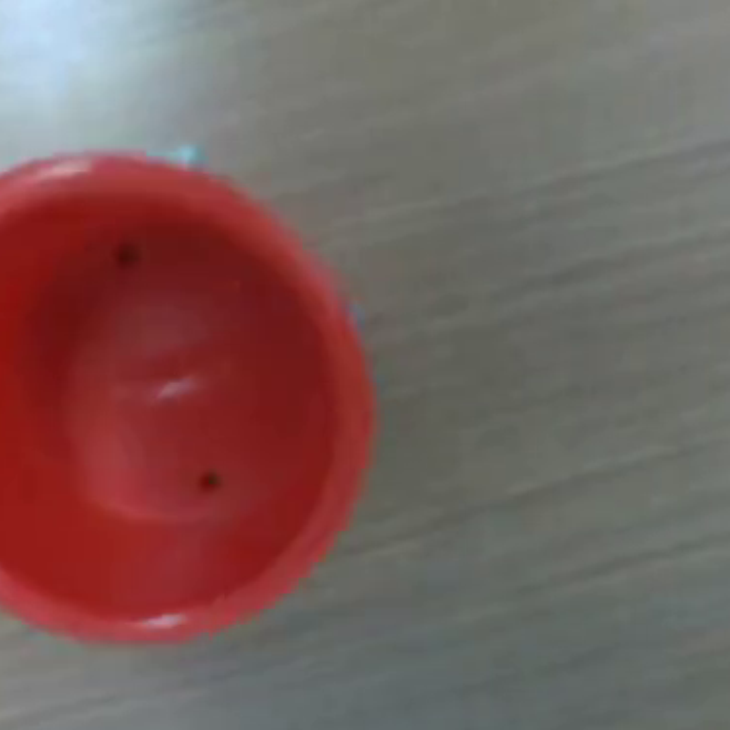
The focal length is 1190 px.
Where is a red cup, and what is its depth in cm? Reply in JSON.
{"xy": [121, 389], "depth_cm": 29.6}
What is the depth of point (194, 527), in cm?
29.7
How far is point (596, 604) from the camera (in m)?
0.308
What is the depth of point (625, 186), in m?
0.286
